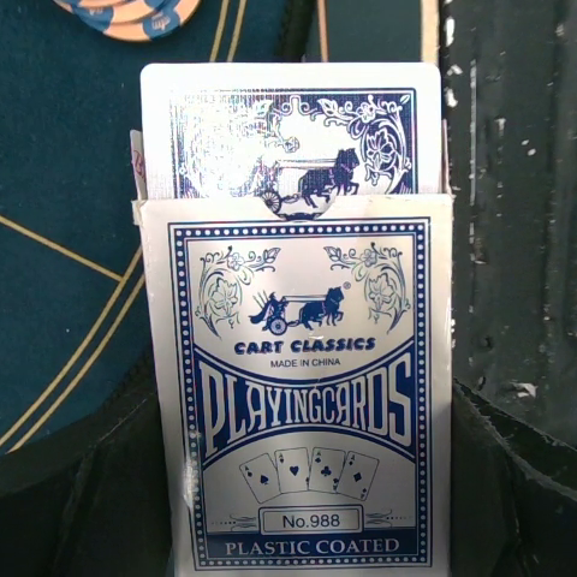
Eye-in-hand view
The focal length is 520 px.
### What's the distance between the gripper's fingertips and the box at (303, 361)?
Distance is 52 millimeters.

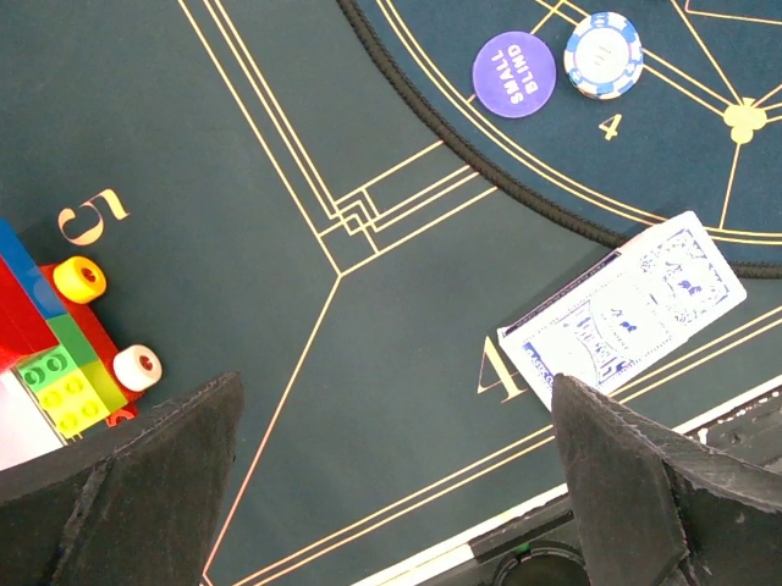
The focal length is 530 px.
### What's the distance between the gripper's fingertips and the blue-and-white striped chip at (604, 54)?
Distance is 231 millimeters.

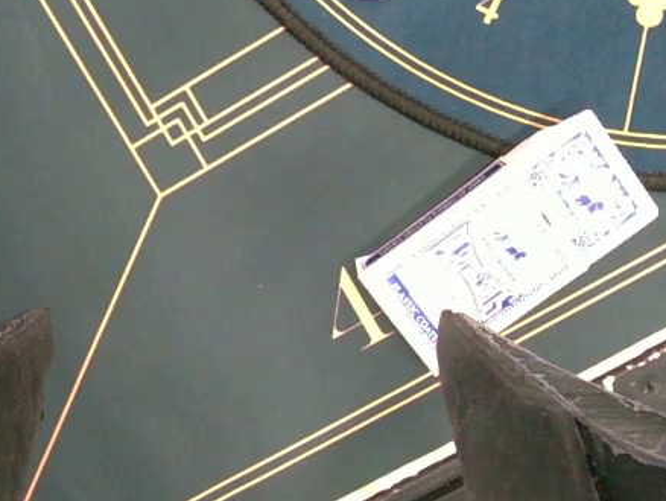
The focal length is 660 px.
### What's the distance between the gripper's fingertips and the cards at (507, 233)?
Distance is 198 millimeters.

